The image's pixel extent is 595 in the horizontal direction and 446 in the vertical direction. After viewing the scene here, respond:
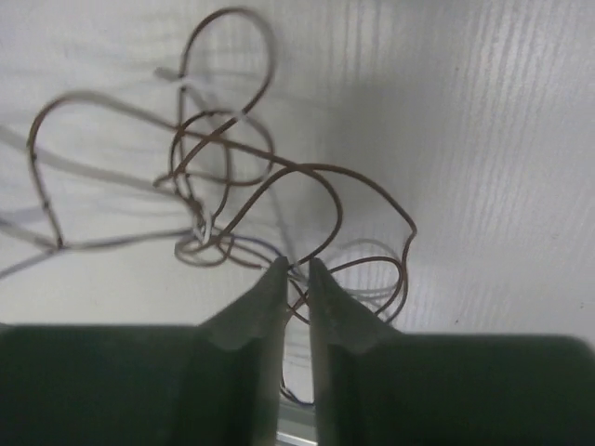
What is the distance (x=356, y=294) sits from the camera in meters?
0.180

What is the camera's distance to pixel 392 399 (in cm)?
3.0

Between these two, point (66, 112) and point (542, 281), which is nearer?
point (542, 281)

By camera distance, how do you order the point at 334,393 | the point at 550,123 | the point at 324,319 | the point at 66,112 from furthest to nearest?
the point at 66,112, the point at 550,123, the point at 324,319, the point at 334,393

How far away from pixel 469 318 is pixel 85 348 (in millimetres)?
172

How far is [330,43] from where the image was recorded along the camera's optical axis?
132 mm

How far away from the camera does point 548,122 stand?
0.126 m

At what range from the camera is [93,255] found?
21.6 cm

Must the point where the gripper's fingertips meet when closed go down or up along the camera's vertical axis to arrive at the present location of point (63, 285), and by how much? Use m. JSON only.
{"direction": "down", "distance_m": 0.024}

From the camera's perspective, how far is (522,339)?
33 millimetres

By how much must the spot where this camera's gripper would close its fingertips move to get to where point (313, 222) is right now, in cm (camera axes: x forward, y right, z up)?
(1.8, 0.6, 1.8)

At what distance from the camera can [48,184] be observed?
19.8 centimetres

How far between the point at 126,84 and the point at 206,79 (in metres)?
0.040

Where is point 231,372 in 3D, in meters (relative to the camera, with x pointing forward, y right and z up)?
(0.044, -0.009, -0.018)

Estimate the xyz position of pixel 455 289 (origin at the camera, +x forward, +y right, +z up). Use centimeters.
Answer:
(16.4, 6.8, -3.0)

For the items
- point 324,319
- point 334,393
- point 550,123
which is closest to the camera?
point 334,393

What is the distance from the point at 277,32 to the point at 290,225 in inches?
3.18

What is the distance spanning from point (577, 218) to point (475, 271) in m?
0.042

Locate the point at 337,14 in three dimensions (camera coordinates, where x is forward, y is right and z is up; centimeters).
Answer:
(12.8, 1.2, 7.4)

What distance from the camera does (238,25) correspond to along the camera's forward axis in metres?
0.137

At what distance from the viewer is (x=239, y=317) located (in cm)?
8.5

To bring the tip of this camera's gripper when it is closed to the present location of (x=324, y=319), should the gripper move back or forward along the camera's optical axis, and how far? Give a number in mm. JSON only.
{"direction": "back", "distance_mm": 64}

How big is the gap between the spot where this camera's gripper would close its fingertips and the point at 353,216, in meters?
0.033

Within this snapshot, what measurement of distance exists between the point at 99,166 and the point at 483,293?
197mm

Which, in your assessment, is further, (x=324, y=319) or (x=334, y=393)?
(x=324, y=319)

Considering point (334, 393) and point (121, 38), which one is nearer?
point (334, 393)

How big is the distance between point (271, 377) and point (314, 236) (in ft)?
0.336
